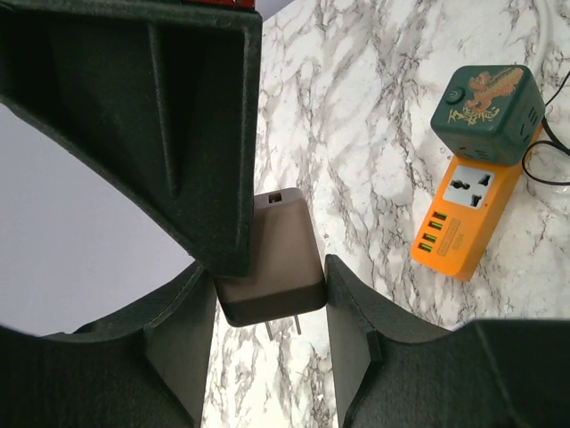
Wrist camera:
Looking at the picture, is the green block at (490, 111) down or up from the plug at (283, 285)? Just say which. Up.
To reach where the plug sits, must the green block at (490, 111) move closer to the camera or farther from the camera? Closer.
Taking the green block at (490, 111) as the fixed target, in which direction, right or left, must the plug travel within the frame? Right.
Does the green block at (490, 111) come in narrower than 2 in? Nope.
